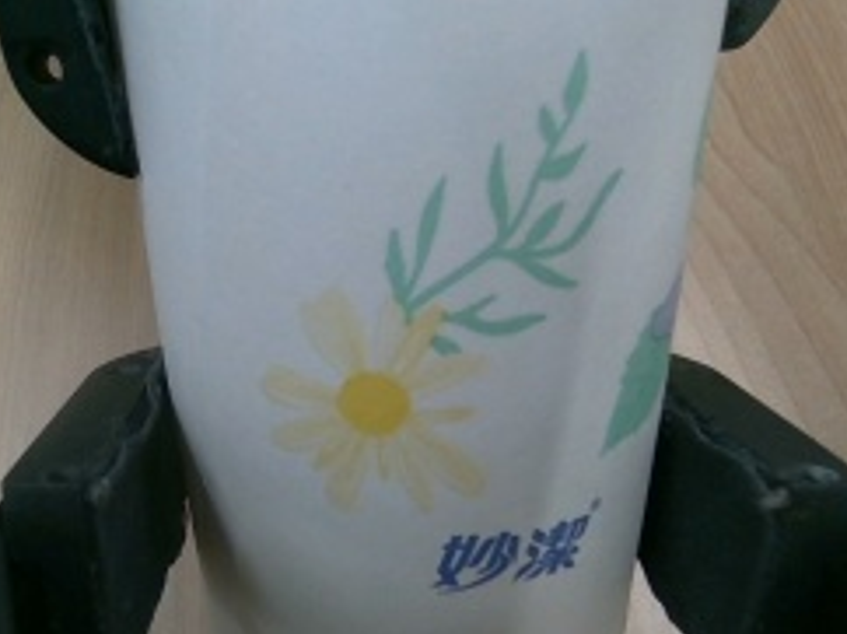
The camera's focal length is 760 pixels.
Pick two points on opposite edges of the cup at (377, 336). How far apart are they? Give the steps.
Real span ≈ 4.9 cm
Edge pixels: (162, 336), (670, 336)
Span in the image = 670 − 162 = 508 px
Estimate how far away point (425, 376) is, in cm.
6.5
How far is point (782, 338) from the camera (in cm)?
17.6
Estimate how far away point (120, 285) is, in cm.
21.3
